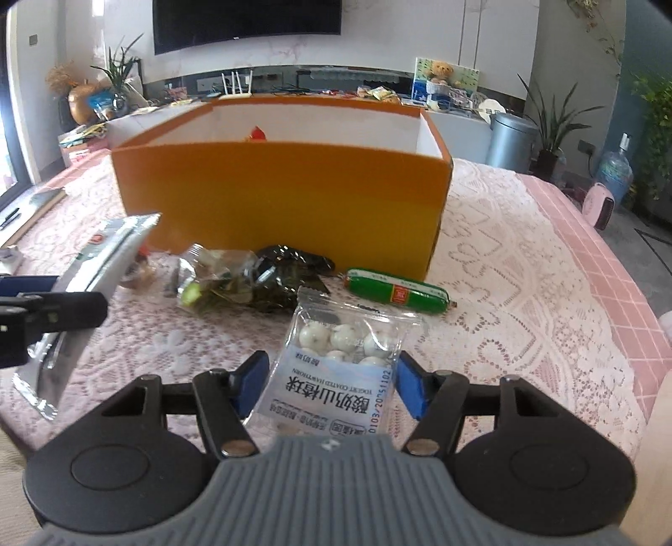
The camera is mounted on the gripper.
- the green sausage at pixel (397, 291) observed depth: 24cm
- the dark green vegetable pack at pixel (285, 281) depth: 23cm
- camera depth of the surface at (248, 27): 128cm
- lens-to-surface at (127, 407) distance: 7cm
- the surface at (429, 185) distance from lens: 20cm
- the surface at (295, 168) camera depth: 21cm
